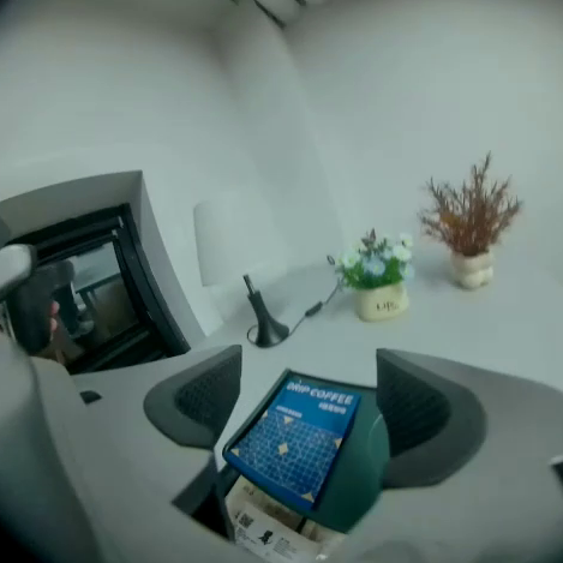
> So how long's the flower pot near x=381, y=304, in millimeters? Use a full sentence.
The actual length of the flower pot near x=381, y=304 is close to 113mm.
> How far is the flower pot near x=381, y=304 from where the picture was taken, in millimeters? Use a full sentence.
The distance between the lens and the flower pot near x=381, y=304 is 367mm.
